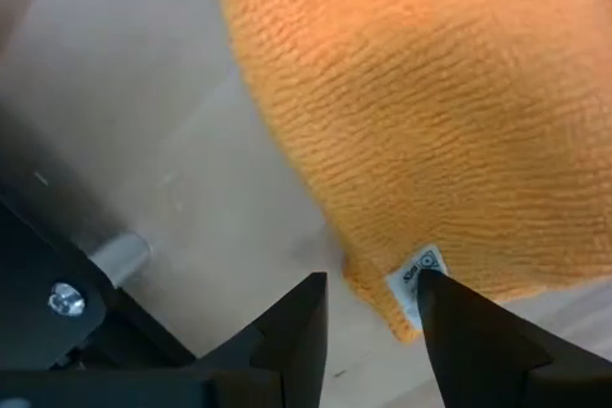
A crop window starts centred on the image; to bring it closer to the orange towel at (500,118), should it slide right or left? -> Right
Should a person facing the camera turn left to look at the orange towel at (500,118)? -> Yes
